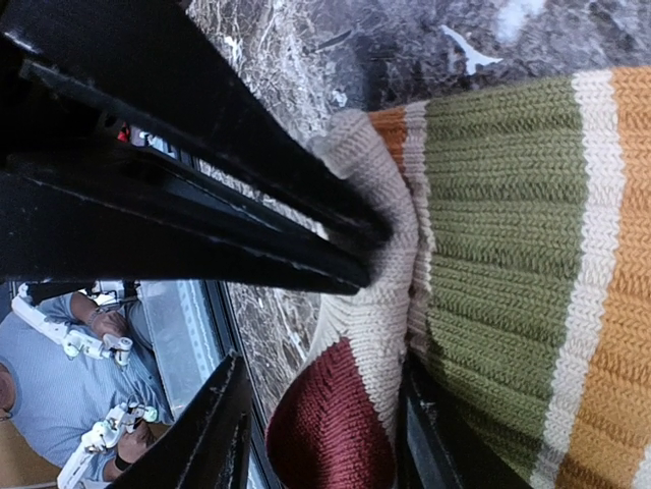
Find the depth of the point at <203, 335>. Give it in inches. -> about 9.8 in
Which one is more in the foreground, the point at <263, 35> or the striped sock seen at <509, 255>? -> the striped sock seen at <509, 255>
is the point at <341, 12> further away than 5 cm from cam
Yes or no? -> yes
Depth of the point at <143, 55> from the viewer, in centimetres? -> about 3.5 cm
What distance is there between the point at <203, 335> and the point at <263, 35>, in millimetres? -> about 207 mm
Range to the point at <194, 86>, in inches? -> about 1.6 in
